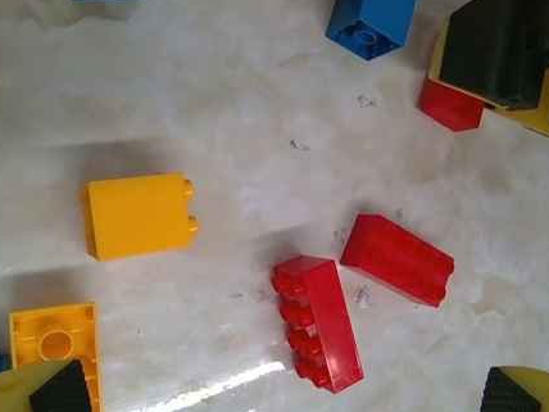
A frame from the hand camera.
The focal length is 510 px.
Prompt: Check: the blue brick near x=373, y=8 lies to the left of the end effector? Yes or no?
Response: no

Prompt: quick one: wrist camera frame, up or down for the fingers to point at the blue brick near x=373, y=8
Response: up

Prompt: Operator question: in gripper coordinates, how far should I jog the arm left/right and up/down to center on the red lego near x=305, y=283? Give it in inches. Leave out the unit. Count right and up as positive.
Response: (0.4, -2.6)

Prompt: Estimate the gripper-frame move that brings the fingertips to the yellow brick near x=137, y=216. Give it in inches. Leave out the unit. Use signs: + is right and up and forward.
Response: (-2.3, -0.8, 4.4)

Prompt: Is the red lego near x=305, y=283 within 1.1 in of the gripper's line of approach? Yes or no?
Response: no

